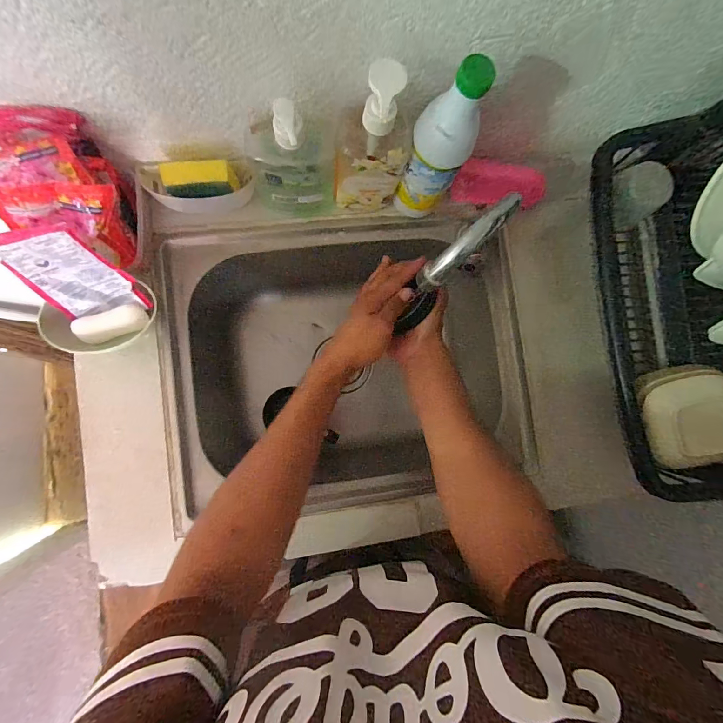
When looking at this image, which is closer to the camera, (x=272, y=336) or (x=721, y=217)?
(x=721, y=217)

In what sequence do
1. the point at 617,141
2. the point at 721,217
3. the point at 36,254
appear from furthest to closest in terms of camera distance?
1. the point at 617,141
2. the point at 721,217
3. the point at 36,254

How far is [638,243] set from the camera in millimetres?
479

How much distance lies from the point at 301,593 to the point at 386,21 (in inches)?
20.39

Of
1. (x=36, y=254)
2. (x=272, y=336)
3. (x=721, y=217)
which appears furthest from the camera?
(x=272, y=336)

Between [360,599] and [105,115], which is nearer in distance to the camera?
[360,599]

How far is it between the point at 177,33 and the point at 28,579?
1.22 m

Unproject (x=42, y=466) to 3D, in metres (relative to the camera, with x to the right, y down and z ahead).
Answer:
(-1.107, 0.364, 1.232)

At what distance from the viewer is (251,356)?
2.140ft

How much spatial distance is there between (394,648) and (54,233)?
46.0cm

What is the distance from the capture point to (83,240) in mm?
346

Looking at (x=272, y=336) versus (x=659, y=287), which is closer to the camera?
(x=659, y=287)

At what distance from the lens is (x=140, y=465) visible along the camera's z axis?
1.527 ft

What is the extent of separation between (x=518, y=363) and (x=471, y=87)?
34.6cm

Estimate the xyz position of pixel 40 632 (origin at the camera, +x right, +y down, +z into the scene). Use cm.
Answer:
(-83.4, 70.3, 92.2)

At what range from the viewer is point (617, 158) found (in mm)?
441

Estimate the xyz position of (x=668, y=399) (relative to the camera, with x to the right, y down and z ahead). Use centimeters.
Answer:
(35.3, 4.4, 40.9)

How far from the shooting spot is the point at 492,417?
0.53m

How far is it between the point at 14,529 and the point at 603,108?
1.79m

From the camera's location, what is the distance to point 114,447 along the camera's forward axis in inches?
17.83

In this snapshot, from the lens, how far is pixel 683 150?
420 millimetres

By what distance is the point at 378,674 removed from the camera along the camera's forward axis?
0.779ft

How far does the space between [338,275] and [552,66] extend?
1.383ft
